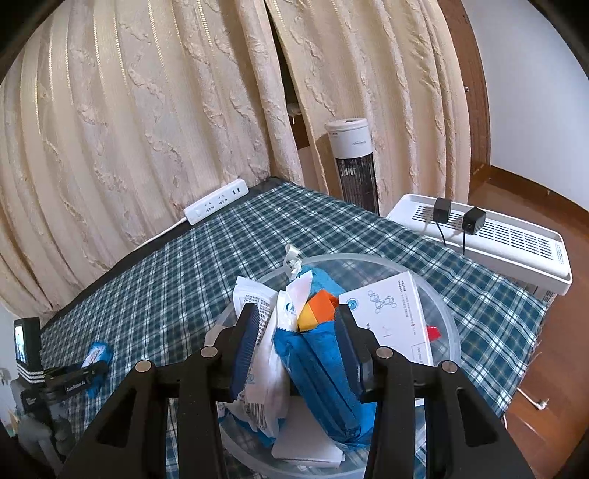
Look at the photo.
The estimated depth of the spot at (475, 147) from the camera is 133.5 cm.
The spot at (354, 248) appears at a camera distance of 29.9 cm.
In the depth comparison of the spot at (235, 293) and the spot at (403, 103), the closer one is the spot at (235, 293).
The camera sees the spot at (441, 247) at a depth of 24.8 cm.
In the depth comparison of the spot at (332, 382) and the spot at (216, 198), the closer one is the spot at (332, 382).
The spot at (403, 103) and the spot at (235, 293) are 82.9 cm apart.
